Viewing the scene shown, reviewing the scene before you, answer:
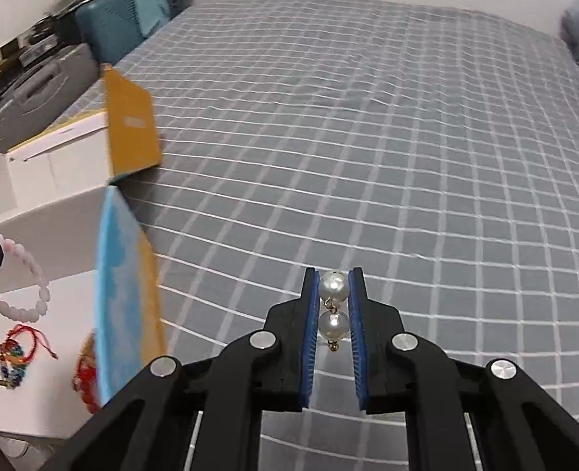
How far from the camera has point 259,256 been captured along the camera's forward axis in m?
0.361

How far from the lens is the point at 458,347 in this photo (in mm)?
265

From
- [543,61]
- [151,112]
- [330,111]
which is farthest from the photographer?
[543,61]

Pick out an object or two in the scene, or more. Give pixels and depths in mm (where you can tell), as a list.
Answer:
- coloured bracelet (13, 355)
- open white box (42, 226)
- pearl earring (333, 303): 117 mm
- pink bead bracelet (33, 293)
- checked bed (433, 174): 419 mm

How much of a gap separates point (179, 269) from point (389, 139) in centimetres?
36.7

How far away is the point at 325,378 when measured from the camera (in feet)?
0.888

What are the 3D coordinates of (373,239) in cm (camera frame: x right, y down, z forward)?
(9.7, 0.5, 36.0)

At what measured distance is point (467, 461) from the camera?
1.52 inches

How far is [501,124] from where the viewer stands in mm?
486

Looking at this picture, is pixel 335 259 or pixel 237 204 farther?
pixel 237 204

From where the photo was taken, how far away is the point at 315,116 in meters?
0.536

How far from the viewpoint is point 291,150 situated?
18.90 inches

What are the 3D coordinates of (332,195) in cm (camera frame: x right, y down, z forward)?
(5.5, -5.2, 41.1)

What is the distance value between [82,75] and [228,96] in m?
0.602

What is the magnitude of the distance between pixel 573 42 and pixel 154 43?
4.611ft

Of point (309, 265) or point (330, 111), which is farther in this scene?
point (330, 111)

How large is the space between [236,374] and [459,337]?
0.912 feet

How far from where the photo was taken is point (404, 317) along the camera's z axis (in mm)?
295
